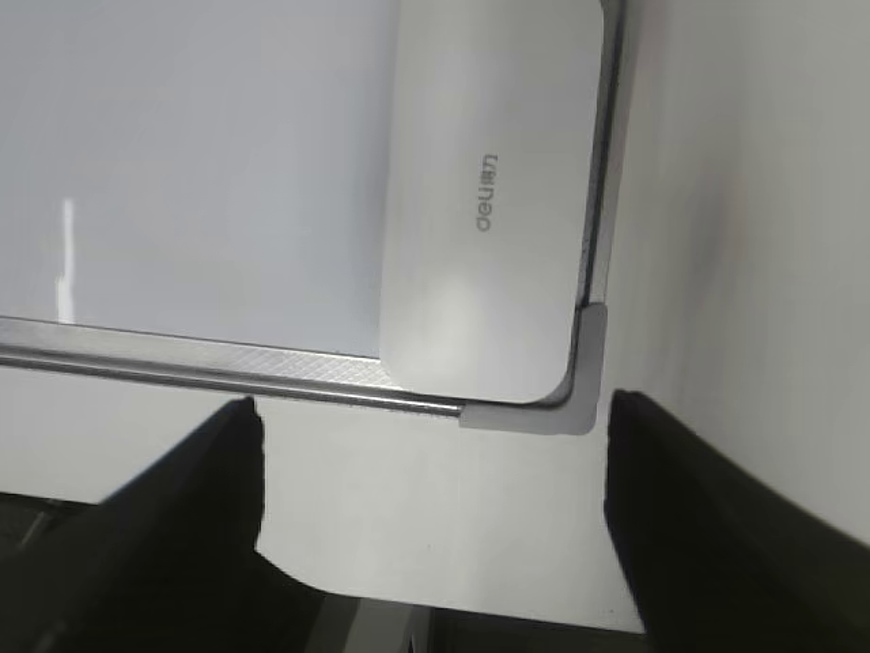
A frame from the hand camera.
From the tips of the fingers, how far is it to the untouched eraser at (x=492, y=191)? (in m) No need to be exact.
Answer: Estimated at 0.11 m.
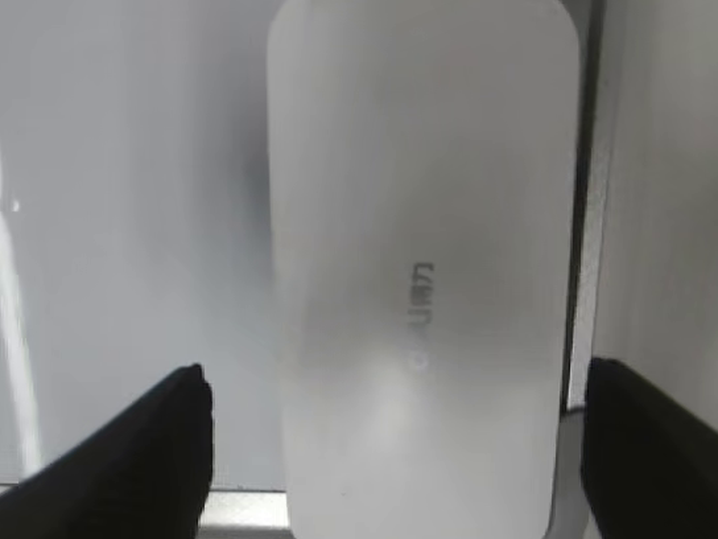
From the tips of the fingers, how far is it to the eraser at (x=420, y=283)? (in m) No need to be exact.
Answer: Estimated at 0.03 m.
